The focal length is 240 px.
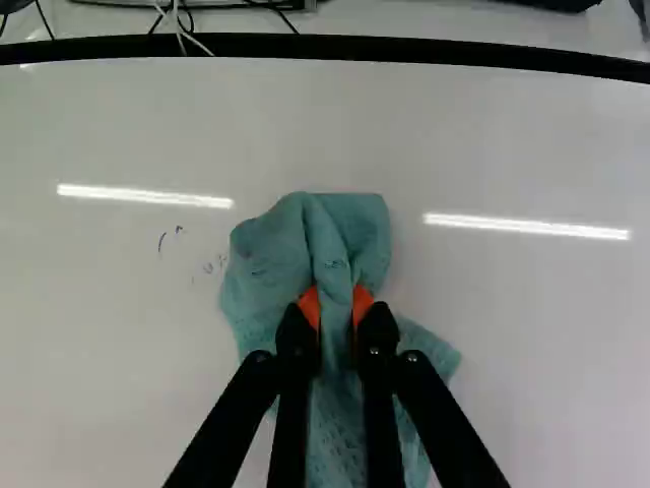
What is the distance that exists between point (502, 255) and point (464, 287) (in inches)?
1.83

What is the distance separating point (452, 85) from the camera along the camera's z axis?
253 mm

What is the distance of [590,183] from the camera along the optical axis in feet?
0.76

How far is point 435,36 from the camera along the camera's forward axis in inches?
10.28

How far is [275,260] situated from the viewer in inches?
7.19

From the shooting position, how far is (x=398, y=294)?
21.4 cm

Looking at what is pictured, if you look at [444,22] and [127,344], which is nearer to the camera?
[127,344]

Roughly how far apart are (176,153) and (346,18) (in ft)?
0.77

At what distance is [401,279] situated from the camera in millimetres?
216

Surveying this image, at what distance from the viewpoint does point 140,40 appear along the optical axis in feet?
0.86

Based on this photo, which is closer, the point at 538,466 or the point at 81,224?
the point at 538,466

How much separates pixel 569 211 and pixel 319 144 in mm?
248

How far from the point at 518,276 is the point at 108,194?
15.52 inches

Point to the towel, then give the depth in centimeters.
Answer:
(265, 266), 18.3 centimeters

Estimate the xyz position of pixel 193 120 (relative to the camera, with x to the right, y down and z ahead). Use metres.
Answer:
(-0.145, -0.136, 0.247)

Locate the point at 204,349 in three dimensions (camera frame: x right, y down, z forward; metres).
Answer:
(-0.111, 0.083, 0.206)

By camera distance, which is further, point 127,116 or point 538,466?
point 127,116

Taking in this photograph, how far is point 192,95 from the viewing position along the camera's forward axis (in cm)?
25.3
